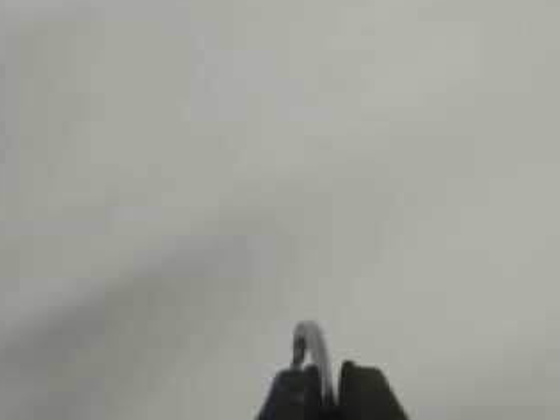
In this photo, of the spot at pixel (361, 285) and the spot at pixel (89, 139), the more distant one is the spot at pixel (89, 139).
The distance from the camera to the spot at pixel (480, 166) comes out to 341 millimetres.
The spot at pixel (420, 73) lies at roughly 376 millimetres from the camera.
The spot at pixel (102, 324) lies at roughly 363 millimetres from the camera.
